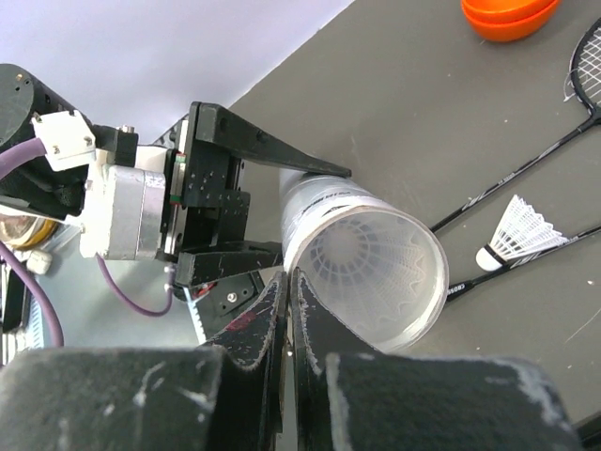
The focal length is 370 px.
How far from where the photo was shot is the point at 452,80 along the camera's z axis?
0.491 meters

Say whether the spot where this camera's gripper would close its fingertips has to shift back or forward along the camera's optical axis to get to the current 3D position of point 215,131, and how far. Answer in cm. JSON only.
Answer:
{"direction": "forward", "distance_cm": 5.8}

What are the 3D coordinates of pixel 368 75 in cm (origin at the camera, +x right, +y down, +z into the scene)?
(10.4, -23.2, 55.7)

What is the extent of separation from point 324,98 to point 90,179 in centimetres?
47.7

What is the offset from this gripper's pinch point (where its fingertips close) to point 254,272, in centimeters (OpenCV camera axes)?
(-6.3, 4.5, 38.9)

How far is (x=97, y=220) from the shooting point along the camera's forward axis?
158mm

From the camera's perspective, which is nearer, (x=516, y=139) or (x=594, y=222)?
(x=594, y=222)

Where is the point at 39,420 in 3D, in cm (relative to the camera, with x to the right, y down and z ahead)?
(-2.1, 1.6, 3.0)

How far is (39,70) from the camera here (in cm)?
55.6

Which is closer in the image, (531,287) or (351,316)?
(351,316)

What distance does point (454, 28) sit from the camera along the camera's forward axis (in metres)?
0.514

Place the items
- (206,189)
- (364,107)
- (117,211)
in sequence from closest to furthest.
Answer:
(117,211) < (206,189) < (364,107)

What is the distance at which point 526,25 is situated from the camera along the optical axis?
0.419 metres

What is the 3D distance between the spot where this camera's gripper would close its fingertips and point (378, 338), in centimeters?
5.8

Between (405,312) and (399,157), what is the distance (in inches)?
13.91

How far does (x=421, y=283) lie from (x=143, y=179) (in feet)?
0.447

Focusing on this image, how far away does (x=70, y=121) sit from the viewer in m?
0.153

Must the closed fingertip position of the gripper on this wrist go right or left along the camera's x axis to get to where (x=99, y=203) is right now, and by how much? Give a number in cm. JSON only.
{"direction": "left", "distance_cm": 8.4}

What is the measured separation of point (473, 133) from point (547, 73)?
0.108 m

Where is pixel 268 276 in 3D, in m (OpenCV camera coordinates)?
(-0.046, 0.069, 0.527)

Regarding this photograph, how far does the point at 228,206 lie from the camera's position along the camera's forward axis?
26.9 centimetres

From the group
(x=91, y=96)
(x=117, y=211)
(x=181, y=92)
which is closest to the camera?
(x=117, y=211)

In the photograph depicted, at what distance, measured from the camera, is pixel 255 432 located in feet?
0.165

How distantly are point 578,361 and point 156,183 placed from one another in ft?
1.312

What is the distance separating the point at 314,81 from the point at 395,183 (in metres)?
0.243

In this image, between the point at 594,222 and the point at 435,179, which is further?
the point at 435,179

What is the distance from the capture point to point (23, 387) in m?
0.032
